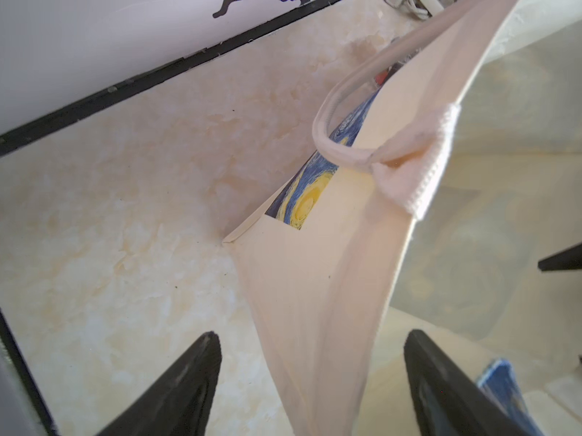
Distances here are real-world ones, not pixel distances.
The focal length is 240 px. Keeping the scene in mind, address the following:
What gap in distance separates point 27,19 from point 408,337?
1.532 ft

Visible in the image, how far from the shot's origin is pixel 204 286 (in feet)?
1.125

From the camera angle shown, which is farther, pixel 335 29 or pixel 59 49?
pixel 335 29

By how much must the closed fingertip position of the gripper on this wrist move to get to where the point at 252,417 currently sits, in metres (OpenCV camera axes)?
(-0.055, 0.190, 0.226)

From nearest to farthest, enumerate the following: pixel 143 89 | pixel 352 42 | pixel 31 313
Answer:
pixel 31 313 → pixel 143 89 → pixel 352 42

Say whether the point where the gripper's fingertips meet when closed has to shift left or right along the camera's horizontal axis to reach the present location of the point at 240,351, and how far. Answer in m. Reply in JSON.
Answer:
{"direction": "left", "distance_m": 0.072}

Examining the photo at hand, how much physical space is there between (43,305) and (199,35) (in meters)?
0.419

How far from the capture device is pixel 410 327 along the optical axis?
20.1 cm

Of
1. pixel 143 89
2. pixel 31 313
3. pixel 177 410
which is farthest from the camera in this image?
pixel 143 89

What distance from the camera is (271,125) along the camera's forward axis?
0.390 metres

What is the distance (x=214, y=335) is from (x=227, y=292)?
25.6cm

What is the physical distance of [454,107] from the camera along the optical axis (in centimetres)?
7.2

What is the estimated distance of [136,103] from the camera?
379 millimetres

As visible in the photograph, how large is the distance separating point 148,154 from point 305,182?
27.7 centimetres

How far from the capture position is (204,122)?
0.382 meters

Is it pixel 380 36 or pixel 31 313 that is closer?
pixel 31 313

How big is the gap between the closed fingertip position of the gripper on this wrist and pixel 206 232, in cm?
28.9

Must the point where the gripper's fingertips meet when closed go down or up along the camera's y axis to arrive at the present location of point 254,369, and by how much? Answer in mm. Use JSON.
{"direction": "down", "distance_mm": 139}

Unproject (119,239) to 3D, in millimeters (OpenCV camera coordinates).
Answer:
(-227, 26, 344)

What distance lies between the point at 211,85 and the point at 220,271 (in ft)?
0.898

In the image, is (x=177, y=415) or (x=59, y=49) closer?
(x=177, y=415)

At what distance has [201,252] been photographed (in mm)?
350

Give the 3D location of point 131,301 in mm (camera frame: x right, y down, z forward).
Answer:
(-204, 100, 333)

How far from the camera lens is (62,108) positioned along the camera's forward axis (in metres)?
0.376

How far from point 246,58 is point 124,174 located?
10.04 inches

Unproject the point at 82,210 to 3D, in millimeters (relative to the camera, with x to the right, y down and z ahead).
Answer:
(-277, -11, 347)

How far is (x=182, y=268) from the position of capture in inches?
13.56
